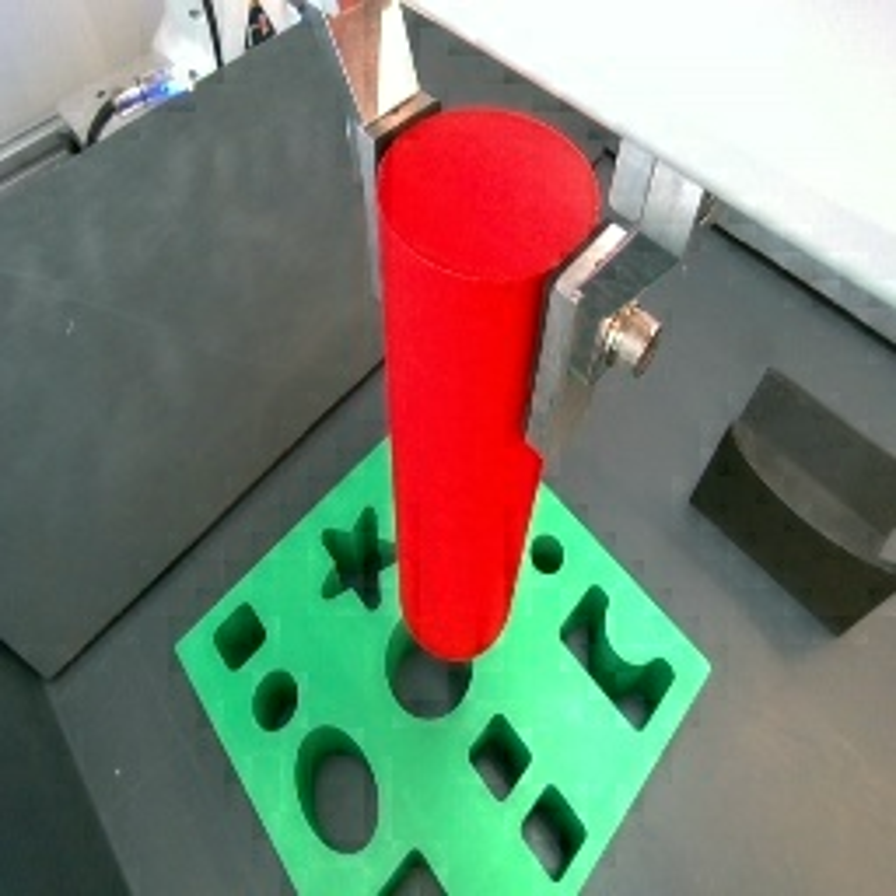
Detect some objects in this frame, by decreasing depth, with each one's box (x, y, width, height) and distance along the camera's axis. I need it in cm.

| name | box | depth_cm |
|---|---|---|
| black curved block | [693, 371, 203, 263] | 37.1 |
| green shape sorter board | [178, 441, 532, 455] | 30.0 |

